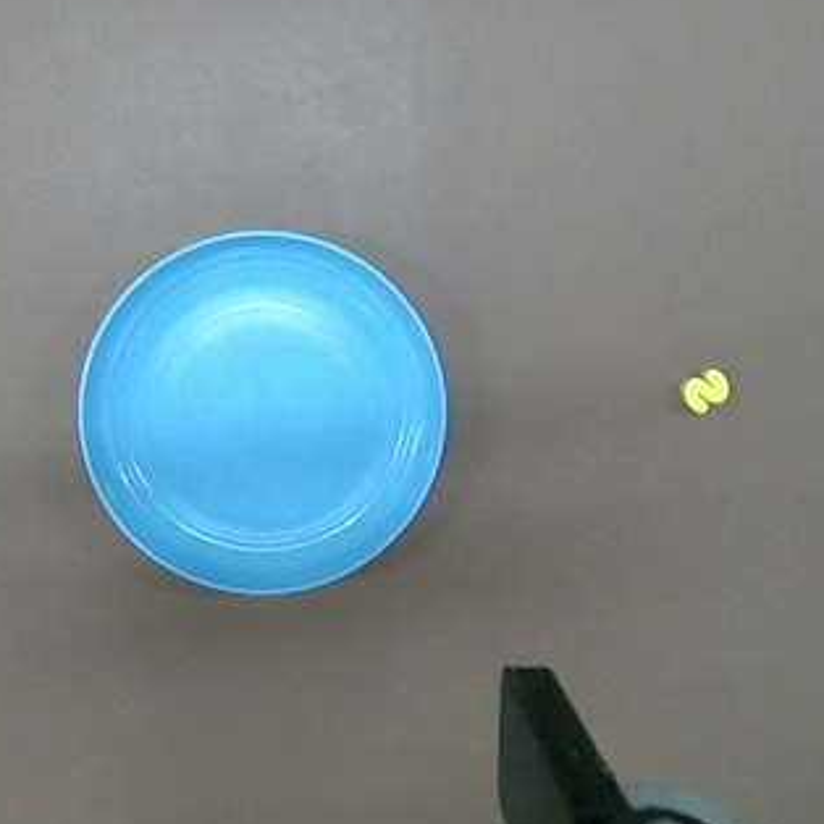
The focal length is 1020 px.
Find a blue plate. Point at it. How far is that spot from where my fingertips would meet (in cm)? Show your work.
Where the fingertips would meet: pixel (204, 689), depth: about 16.4 cm
Blue plate: pixel (263, 392), depth: about 56.4 cm
Forward = object depth - fingertip depth = 56.4 - 16.4 = 40.0 cm
Right of the fingertips: about 0.8 cm
Down from the fingertips: about -1.4 cm
Total distance = sqrt(forward^2 + right^2 + down^2) = sqrt(40.0^2 + 0.8^2 + (-1.4)^2) = 40.0 cm
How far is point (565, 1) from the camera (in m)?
0.556
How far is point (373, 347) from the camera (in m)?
0.561
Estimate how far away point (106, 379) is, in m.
0.554
